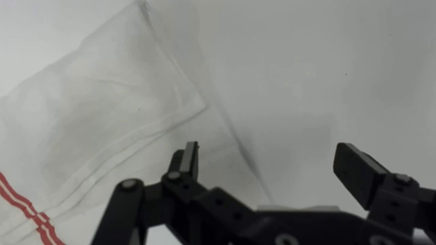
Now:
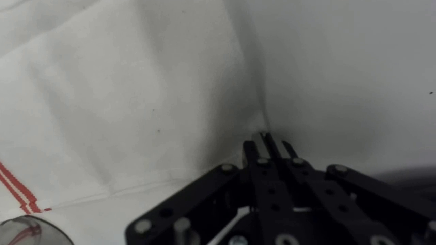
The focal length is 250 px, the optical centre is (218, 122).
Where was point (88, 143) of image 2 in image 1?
out of view
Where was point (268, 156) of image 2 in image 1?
on the gripper
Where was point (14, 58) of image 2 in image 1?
hidden
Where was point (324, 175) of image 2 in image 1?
on the gripper
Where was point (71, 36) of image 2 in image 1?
hidden
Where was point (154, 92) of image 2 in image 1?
hidden
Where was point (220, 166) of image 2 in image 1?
on the gripper
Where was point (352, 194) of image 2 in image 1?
on the gripper
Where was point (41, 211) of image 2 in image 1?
out of view
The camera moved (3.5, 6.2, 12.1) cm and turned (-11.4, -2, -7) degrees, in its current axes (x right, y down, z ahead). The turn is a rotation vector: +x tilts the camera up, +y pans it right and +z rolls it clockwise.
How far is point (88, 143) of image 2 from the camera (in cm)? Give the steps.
In image 1: out of view, so can't triangulate
Depth ≈ 20.1 cm
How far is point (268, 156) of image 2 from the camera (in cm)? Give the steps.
In image 1: it moves with the camera, so can't triangulate
Depth ≈ 13.8 cm
